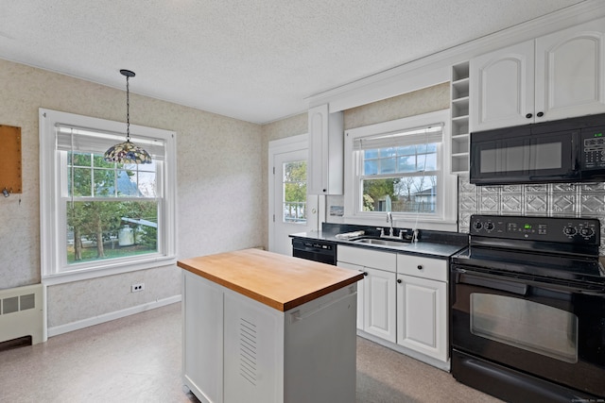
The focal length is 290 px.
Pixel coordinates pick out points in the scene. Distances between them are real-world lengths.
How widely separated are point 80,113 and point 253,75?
185 cm

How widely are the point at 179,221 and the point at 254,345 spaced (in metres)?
2.75

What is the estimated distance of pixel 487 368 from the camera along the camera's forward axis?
197 centimetres

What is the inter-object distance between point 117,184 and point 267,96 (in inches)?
79.4

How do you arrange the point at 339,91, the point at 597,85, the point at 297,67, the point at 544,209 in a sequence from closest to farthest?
the point at 597,85
the point at 544,209
the point at 297,67
the point at 339,91

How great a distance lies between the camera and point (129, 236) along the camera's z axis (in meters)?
3.42

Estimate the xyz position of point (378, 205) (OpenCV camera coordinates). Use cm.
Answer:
(88, 4, 333)

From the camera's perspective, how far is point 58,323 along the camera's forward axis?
286 centimetres

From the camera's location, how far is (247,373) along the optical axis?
1470mm

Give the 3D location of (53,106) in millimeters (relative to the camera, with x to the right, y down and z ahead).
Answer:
(-2439, -935, 2807)

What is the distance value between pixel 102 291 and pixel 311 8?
3419mm

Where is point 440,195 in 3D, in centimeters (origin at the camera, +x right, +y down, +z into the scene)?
(136, -6, 281)

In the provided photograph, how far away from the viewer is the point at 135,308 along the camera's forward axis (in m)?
3.36

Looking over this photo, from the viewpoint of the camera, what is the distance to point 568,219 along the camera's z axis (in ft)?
6.81

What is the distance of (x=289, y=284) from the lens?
1.50m

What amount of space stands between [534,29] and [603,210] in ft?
4.51

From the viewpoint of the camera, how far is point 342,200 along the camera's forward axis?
361 cm

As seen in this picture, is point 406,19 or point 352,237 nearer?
point 406,19

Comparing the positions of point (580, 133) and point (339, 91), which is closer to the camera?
point (580, 133)

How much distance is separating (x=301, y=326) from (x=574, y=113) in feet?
7.25

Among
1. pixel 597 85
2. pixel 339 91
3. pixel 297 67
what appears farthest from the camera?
pixel 339 91

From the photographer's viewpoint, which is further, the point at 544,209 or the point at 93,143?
the point at 93,143

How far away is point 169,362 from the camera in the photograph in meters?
2.37
